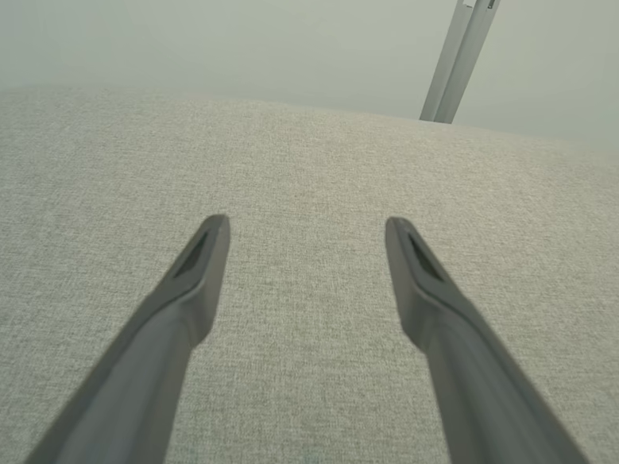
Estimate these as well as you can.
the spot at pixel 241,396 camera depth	176mm
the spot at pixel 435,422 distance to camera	182mm
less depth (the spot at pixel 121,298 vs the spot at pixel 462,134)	The spot at pixel 121,298
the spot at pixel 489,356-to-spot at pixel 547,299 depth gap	174mm
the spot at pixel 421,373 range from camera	197mm
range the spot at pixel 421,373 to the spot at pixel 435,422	23mm
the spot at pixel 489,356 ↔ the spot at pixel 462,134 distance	424mm
